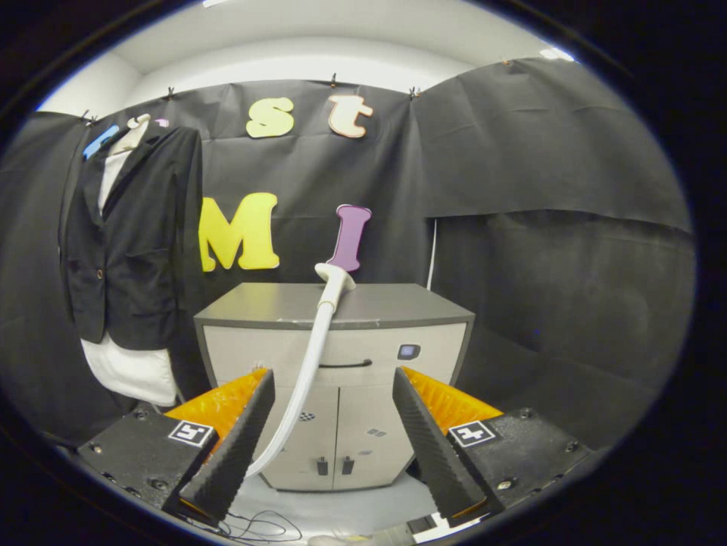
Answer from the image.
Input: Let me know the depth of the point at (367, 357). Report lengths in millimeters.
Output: 418 millimeters
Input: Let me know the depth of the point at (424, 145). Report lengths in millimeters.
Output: 852 millimeters
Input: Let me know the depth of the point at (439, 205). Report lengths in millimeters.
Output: 844 millimeters
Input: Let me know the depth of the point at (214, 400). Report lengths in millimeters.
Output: 88 millimeters
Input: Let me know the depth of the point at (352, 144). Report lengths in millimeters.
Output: 833 millimeters
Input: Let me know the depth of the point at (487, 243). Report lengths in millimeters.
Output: 708 millimeters
